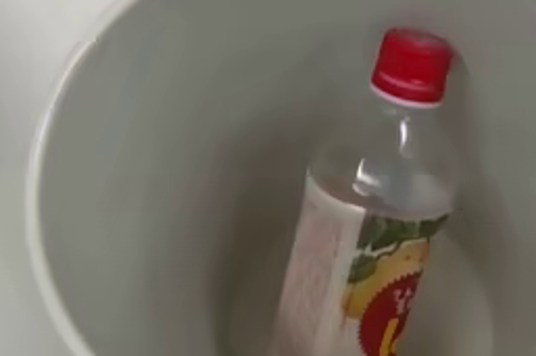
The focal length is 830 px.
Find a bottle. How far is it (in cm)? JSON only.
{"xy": [370, 219], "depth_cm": 34.9}
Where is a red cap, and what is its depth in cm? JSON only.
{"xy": [403, 61], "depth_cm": 34.2}
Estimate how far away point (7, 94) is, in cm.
58.0
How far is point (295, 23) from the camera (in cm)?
36.4
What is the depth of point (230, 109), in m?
0.392
